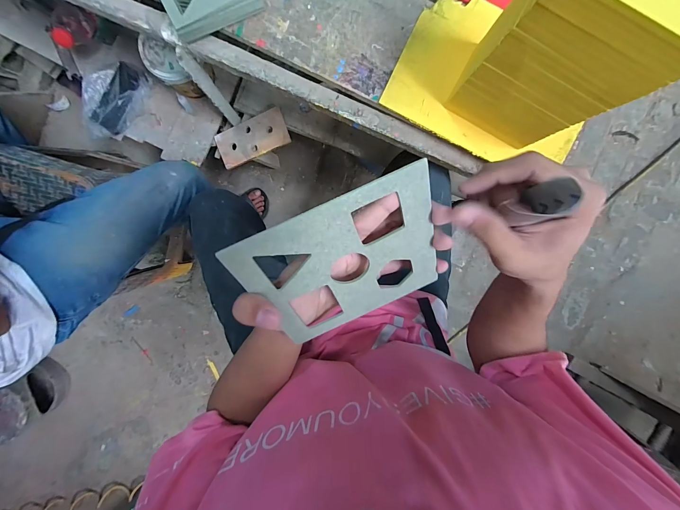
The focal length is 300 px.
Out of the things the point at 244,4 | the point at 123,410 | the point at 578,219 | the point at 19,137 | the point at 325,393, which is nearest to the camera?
the point at 578,219

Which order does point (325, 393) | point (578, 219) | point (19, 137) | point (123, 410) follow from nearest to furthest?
point (578, 219), point (325, 393), point (19, 137), point (123, 410)

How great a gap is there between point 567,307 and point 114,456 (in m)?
1.938

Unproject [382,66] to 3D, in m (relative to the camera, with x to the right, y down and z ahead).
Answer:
(0.067, -0.298, 0.467)

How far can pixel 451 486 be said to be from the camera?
0.197 metres

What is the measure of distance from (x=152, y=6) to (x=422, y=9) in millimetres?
435

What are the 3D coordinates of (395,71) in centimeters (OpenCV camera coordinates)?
(8.7, -28.7, 46.4)

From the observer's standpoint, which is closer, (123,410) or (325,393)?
(325,393)

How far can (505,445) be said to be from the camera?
22.7 cm

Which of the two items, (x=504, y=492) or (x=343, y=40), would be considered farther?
(x=343, y=40)

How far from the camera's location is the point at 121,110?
2.404 feet

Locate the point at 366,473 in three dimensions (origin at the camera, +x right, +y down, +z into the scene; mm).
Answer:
(19, 156, 212)

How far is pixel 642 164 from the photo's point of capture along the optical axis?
3.838ft

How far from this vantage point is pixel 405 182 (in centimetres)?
18.0

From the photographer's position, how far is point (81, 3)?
1.549 feet

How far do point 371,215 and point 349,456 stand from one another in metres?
0.188

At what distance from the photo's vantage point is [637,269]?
4.005 feet

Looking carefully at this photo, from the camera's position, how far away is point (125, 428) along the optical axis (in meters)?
1.187

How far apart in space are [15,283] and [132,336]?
30.37 inches

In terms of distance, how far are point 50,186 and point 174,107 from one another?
0.346 m

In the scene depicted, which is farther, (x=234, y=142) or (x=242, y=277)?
(x=234, y=142)

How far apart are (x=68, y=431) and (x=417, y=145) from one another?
1.654 metres

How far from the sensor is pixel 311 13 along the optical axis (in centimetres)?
45.7
